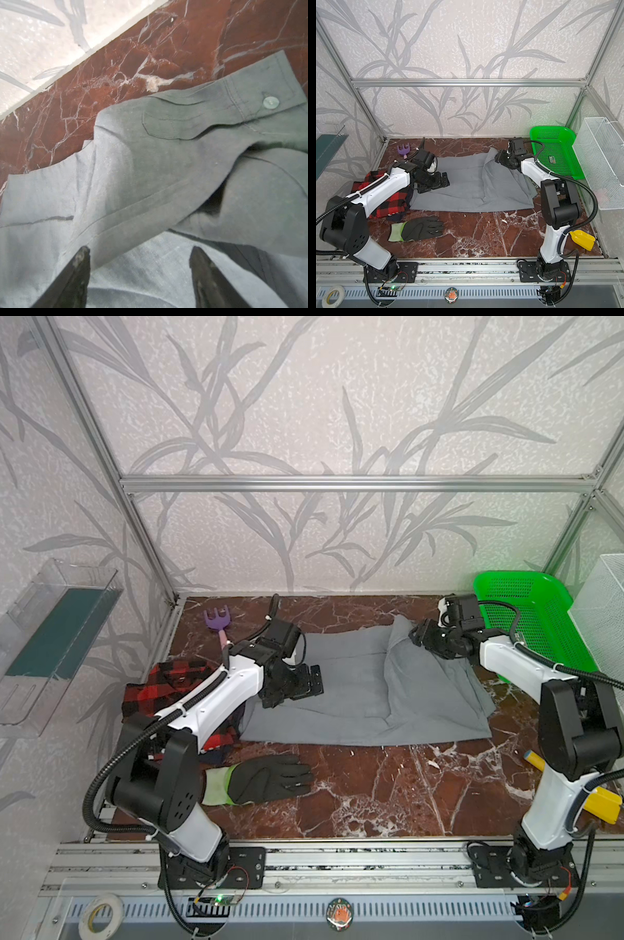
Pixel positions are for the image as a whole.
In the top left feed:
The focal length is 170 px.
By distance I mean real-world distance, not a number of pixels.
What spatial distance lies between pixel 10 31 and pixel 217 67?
339 mm

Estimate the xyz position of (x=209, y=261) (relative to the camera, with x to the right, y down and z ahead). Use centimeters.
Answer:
(2.4, 4.5, 8.0)

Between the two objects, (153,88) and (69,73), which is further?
(69,73)

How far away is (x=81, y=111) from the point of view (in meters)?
0.29

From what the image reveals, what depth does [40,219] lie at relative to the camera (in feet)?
1.01

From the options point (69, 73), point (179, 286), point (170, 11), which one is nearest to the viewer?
point (179, 286)

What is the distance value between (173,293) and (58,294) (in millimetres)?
135

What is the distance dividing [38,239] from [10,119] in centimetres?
30.7

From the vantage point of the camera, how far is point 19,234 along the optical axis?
32.2 cm

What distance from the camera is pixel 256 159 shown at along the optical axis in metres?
0.12

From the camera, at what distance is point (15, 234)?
32.5cm

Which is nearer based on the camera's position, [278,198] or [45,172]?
[278,198]

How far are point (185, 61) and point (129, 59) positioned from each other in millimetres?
89

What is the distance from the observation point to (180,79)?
216 millimetres

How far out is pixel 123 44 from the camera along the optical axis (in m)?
0.27

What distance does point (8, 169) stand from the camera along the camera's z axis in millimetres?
394

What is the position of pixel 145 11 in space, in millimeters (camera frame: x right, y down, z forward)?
(-15, -203, 264)
